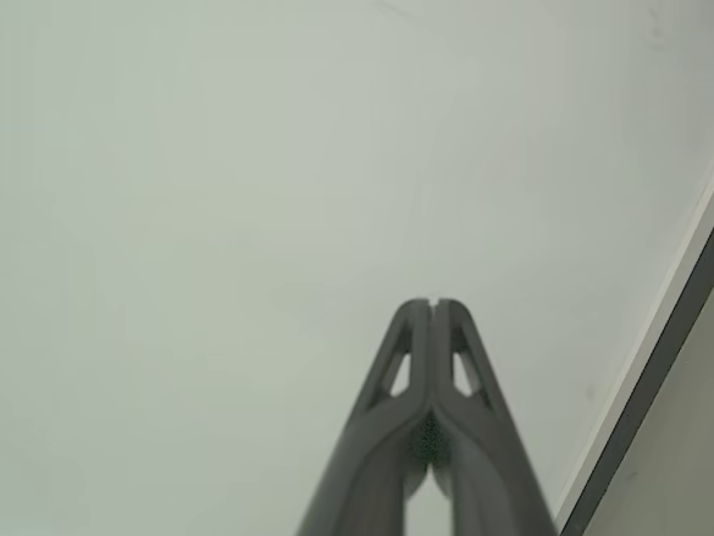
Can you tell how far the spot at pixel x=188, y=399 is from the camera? approximately 846 mm
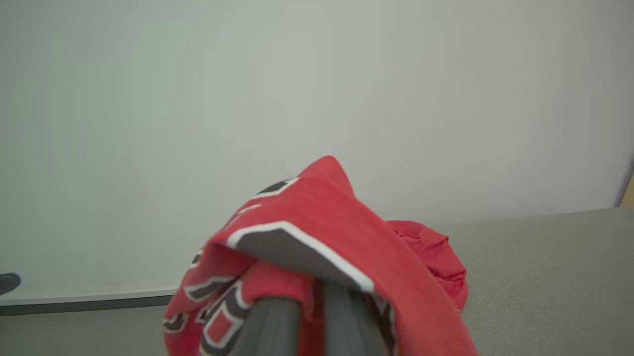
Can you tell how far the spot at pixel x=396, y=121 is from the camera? approximately 678 mm
